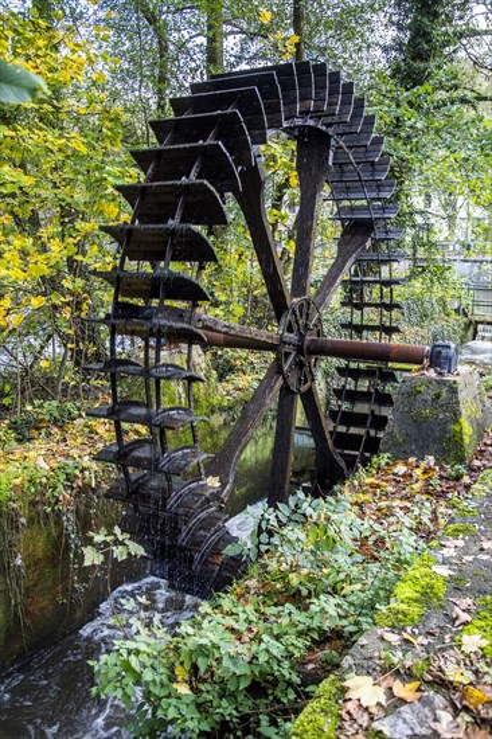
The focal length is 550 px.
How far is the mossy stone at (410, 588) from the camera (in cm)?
197.3
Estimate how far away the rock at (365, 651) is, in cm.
168.7
